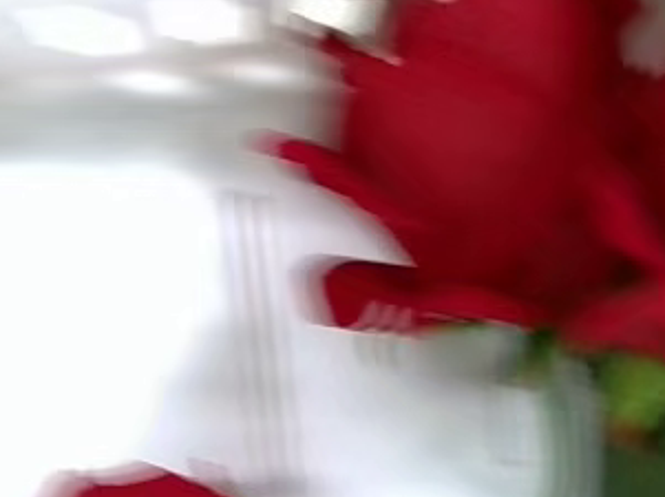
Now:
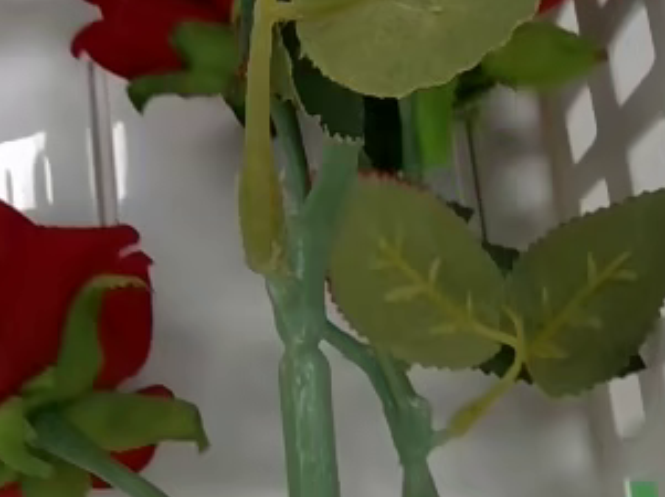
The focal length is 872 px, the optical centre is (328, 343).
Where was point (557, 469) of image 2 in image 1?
out of view
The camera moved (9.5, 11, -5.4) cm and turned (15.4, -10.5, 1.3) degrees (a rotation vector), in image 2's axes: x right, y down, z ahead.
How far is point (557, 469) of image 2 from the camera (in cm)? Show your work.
In image 1: out of view, so can't triangulate
Depth ~ 23.6 cm
